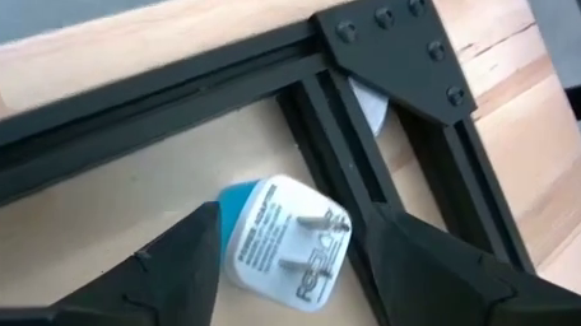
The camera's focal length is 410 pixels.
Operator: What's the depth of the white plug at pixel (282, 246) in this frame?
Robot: around 4.3 inches
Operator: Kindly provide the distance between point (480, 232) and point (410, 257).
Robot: around 4.5 inches
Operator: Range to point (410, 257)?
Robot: around 3.4 inches
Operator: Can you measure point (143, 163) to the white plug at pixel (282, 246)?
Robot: around 2.3 inches
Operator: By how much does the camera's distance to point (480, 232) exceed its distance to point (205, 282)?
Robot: around 3.9 inches
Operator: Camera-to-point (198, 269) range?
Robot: around 3.1 inches
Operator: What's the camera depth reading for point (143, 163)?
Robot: around 5.3 inches
